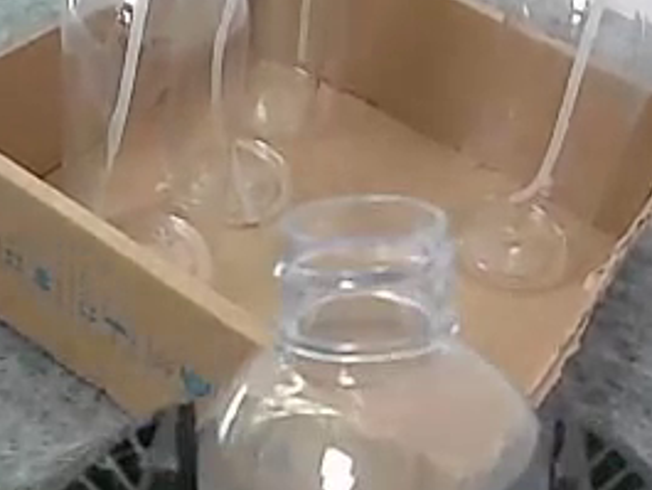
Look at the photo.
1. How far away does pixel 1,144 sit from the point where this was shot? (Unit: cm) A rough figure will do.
about 30 centimeters
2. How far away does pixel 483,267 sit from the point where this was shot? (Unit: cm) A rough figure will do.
about 32 centimeters
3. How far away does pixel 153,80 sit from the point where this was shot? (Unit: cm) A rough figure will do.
about 26 centimeters
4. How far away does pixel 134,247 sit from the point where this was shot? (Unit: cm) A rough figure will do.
about 24 centimeters
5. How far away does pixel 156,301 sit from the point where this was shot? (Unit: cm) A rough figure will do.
about 24 centimeters
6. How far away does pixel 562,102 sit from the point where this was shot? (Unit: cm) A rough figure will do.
about 31 centimeters
